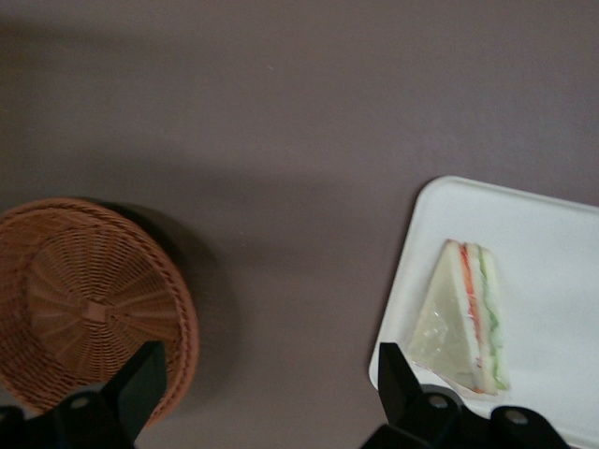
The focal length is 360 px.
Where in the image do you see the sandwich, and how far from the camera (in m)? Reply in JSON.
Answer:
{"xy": [463, 317], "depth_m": 0.375}

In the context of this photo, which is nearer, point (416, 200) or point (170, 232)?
point (416, 200)

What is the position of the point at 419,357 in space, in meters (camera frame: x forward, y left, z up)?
(0.420, -0.136, -0.149)

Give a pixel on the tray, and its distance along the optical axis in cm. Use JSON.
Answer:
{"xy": [552, 243], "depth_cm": 38.0}

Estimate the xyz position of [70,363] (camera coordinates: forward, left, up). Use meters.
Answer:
(0.477, 0.306, -0.177)

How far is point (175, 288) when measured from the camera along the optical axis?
38.4cm

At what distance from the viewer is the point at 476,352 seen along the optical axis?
0.349m

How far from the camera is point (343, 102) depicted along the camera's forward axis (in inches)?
14.98

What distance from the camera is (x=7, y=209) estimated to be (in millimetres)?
457

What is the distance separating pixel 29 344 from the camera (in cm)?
47.0

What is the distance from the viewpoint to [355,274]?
0.417 m

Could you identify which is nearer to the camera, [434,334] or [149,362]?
[149,362]

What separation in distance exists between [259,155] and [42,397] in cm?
41.0

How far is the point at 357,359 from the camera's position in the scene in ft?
1.436

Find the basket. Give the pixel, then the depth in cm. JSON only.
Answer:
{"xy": [83, 300], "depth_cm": 45.0}

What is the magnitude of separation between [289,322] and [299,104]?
0.252m

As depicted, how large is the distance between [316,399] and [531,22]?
471mm

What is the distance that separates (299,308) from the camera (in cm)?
43.4

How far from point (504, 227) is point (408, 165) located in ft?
0.397

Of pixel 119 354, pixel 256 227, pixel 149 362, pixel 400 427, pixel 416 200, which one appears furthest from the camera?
pixel 119 354
